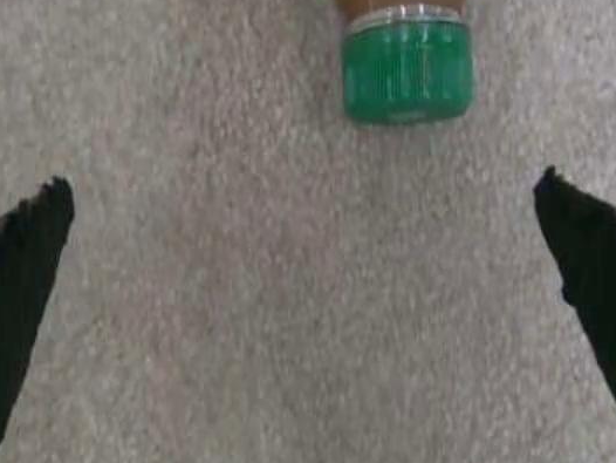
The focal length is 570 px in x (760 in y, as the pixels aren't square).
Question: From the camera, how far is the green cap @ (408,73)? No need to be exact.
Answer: The green cap @ (408,73) sits about 17 centimeters away.

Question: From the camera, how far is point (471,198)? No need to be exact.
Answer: Point (471,198) sits about 21 centimeters away.

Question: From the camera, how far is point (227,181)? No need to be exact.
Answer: Point (227,181) sits about 21 centimeters away.

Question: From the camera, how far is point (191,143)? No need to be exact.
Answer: Point (191,143) sits about 21 centimeters away.

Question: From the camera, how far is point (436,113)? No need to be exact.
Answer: Point (436,113) sits about 18 centimeters away.

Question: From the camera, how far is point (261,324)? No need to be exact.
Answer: Point (261,324) sits about 21 centimeters away.

